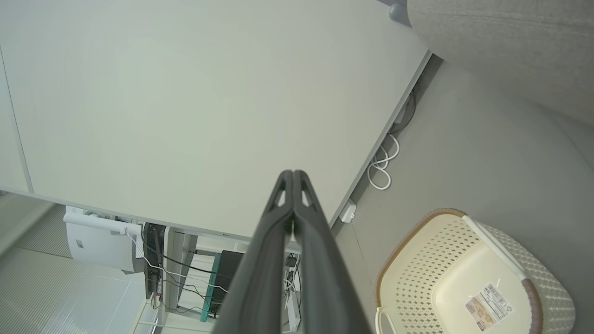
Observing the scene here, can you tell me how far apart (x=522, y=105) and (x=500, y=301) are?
392 mm

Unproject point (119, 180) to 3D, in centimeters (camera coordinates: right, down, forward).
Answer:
(-63.8, 5.5, 80.2)

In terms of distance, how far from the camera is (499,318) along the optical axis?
383 millimetres

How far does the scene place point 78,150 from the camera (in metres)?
0.73

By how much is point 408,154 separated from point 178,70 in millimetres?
753

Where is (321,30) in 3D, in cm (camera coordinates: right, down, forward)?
(7.2, -36.6, 60.9)

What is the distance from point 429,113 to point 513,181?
1.072ft

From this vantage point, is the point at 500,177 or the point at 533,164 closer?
the point at 533,164

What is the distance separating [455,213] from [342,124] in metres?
0.46

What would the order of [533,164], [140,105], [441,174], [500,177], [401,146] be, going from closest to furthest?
1. [533,164]
2. [500,177]
3. [441,174]
4. [140,105]
5. [401,146]

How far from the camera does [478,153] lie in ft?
1.70

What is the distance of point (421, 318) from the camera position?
48.3 cm

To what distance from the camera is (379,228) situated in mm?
794

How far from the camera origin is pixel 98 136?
2.322 ft

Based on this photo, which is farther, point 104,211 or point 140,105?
point 104,211

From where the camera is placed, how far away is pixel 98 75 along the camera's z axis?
0.61 metres

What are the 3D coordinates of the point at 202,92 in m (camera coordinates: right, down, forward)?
(-0.275, -0.216, 0.668)

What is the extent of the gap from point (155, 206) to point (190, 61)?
1.908ft

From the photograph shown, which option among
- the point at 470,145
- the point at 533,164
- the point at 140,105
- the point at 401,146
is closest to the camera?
the point at 533,164

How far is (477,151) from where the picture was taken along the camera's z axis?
1.707 ft

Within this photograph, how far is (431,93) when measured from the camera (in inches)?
27.95

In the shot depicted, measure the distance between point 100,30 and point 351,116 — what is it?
738mm

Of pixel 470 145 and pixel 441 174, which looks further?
pixel 441 174
